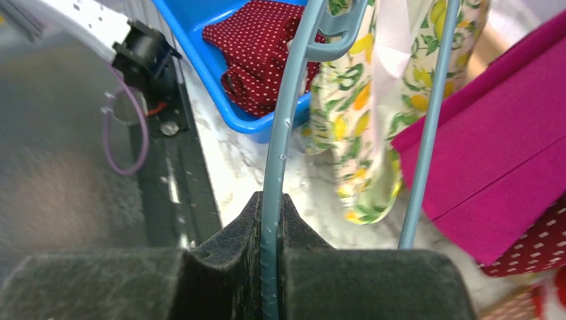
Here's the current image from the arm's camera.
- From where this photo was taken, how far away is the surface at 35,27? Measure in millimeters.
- Seen from the camera, the surface at 35,27 lies at a depth of 643 millimeters.
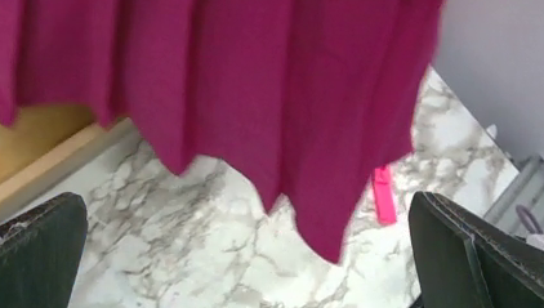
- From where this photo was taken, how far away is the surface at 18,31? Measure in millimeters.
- Seen from the camera, the surface at 18,31 lies at a depth of 407 millimeters.
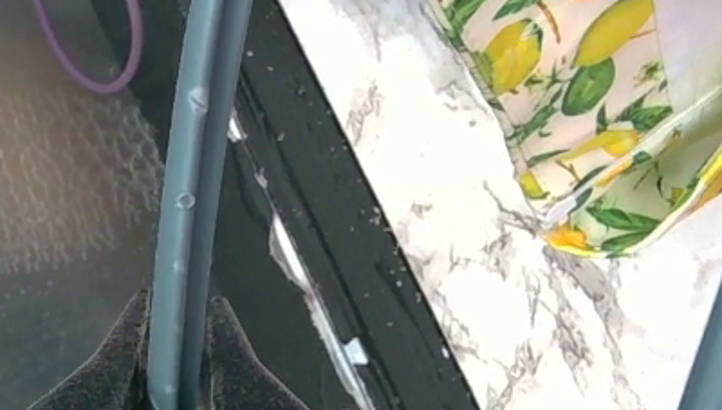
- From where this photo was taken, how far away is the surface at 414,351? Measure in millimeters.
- Seen from the camera, the surface at 414,351 lies at a depth of 483 millimeters.
